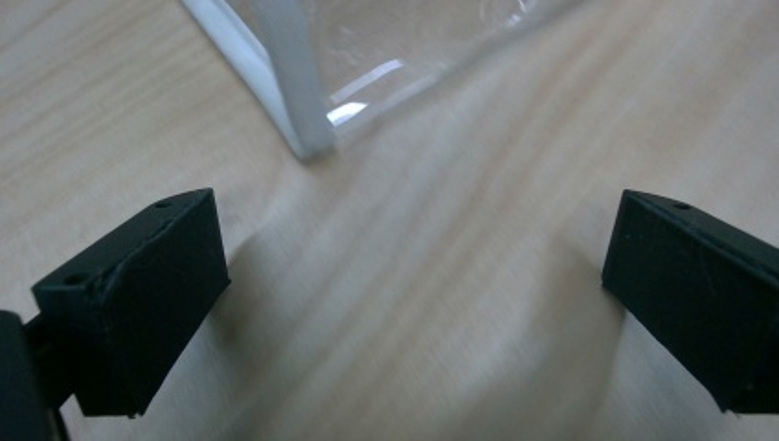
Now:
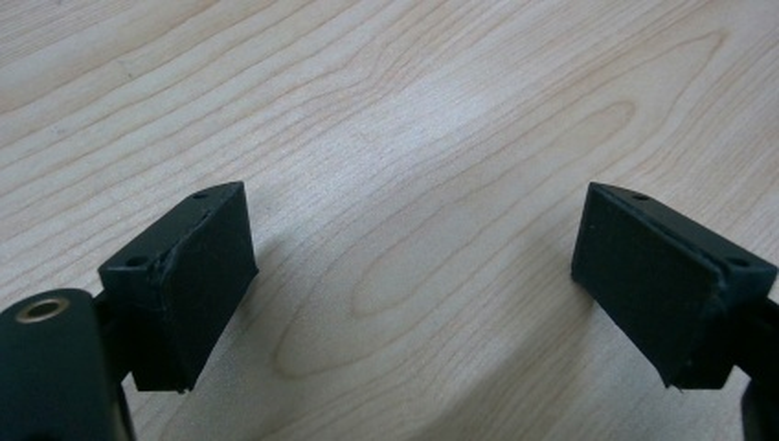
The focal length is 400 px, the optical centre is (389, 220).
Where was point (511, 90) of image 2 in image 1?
out of view
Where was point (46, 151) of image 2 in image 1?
out of view
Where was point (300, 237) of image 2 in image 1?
moved
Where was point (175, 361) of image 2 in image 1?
on the gripper
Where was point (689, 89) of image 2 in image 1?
out of view
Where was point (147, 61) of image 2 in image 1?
out of view
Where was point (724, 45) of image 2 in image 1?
out of view
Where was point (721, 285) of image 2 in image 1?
on the gripper
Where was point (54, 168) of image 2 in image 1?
out of view
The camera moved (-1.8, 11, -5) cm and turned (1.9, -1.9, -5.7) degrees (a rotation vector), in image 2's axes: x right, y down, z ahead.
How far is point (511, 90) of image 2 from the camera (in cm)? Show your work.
Match in image 1: out of view, so can't triangulate
Depth ≈ 12.6 cm
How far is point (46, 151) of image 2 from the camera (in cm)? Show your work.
Match in image 1: out of view, so can't triangulate
Depth ≈ 11.6 cm
